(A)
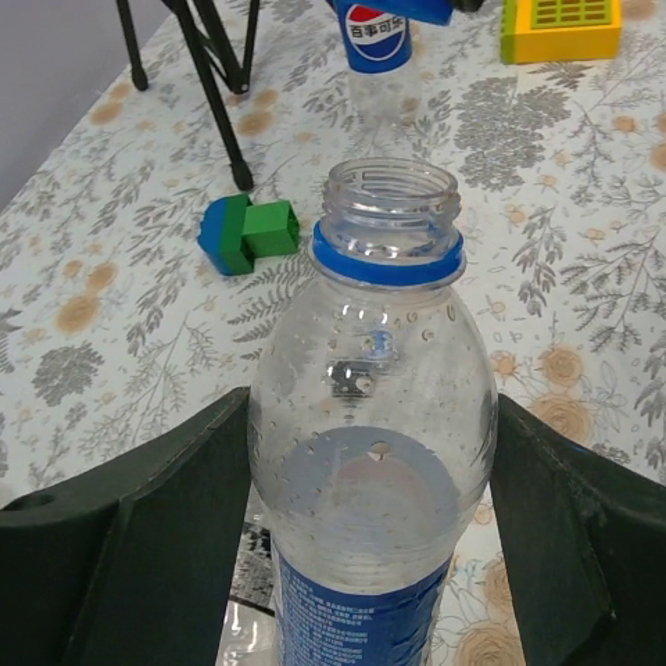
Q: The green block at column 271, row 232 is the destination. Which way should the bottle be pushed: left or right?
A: left
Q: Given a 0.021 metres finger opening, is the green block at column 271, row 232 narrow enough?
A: No
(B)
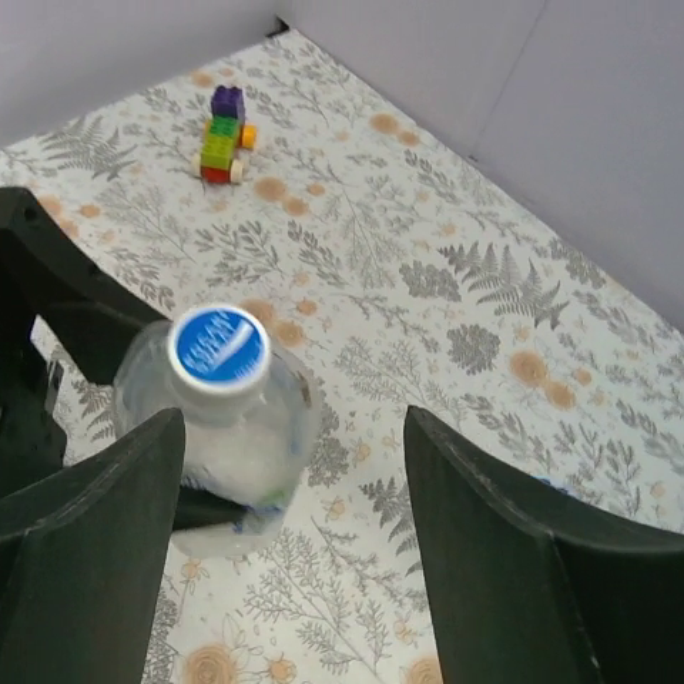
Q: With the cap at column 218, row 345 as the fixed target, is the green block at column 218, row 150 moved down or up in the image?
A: down
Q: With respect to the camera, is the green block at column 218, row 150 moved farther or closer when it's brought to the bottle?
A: closer
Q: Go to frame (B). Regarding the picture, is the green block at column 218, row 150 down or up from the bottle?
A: up
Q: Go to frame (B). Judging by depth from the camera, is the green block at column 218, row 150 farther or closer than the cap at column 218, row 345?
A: farther
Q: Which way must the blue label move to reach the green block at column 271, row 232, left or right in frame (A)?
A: left
